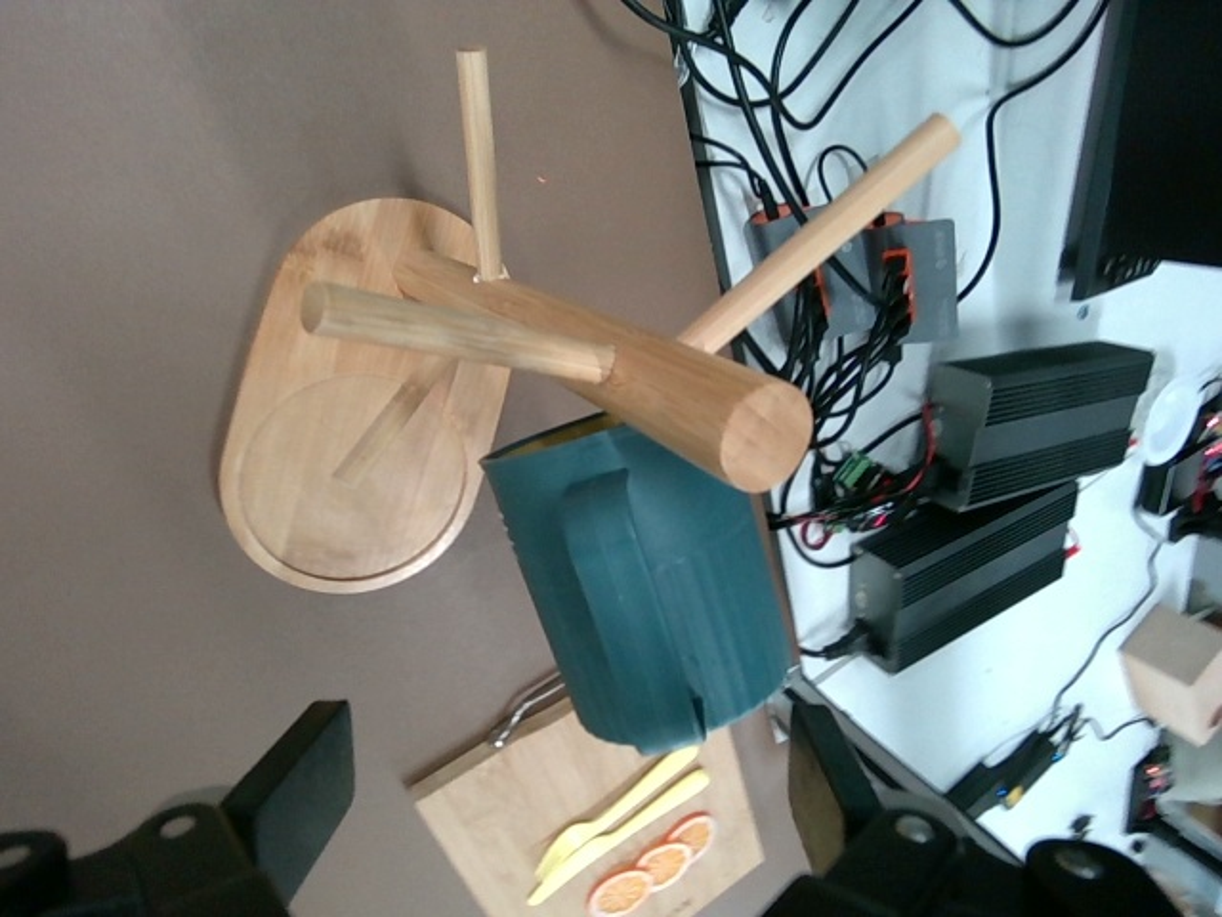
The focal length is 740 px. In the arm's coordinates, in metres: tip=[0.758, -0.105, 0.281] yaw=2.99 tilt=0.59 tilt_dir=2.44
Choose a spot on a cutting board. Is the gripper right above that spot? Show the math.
Cutting board: pixel (358, 444)
Where the gripper would land: (334, 416)
Offset right in the image ~ 0.008 m
Offset up in the image ~ -0.014 m
Image right, in the arm's axes = (cos(yaw), sin(yaw)) = (cos(2.99), sin(2.99)) = (-0.989, 0.151)
Image up, in the arm's axes = (-sin(yaw), cos(yaw)) = (-0.151, -0.989)
Move = offset right * image right + offset up * image up = 0.008 * (-0.989, 0.151) + (-0.014) * (-0.151, -0.989) = (-0.006, 0.015) m
Target = tip + move = (0.758, -0.105) + (-0.006, 0.015) = (0.752, -0.090) m
Distance to move = sqrt((-0.006)**2 + 0.015**2) = 0.016 m
Lined up (within 0.02 m)? 0.016 < 0.02, so yes
